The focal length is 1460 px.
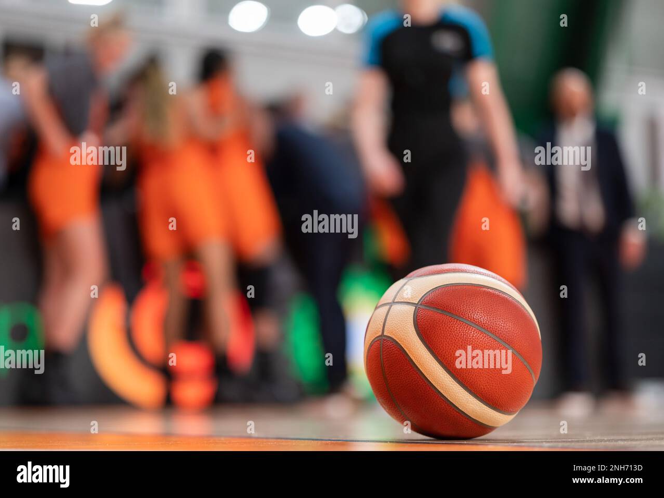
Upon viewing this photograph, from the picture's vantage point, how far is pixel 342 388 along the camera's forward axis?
7391mm

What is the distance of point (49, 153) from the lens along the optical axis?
832 centimetres

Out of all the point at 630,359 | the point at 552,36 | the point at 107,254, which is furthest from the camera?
the point at 552,36

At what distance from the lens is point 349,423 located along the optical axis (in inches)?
217

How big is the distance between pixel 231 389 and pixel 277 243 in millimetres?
1327

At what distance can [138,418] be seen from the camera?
641 cm

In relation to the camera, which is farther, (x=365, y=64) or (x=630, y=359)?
(x=630, y=359)

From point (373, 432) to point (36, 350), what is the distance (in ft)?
14.4

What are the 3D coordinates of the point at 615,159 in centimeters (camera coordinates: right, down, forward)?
(180, -57, 928)

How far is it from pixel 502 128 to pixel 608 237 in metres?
2.52

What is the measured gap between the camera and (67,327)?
26.6ft

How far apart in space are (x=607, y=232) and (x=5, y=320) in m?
3.79

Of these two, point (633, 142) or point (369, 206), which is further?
point (633, 142)

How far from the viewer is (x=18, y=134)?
28.0 ft

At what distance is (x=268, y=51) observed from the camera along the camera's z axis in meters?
15.5

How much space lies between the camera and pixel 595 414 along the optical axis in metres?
7.58

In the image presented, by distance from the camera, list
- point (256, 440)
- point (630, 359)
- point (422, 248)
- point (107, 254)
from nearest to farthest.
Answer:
1. point (256, 440)
2. point (422, 248)
3. point (107, 254)
4. point (630, 359)

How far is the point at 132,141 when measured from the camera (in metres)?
9.29

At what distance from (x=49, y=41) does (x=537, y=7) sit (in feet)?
18.4

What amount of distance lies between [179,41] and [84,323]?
6.37 meters

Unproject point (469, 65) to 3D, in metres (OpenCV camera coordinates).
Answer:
(0.64, -0.86, 6.87)

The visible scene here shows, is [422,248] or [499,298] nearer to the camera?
[499,298]

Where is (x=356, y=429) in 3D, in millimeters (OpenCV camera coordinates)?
(79, 580, 4695)
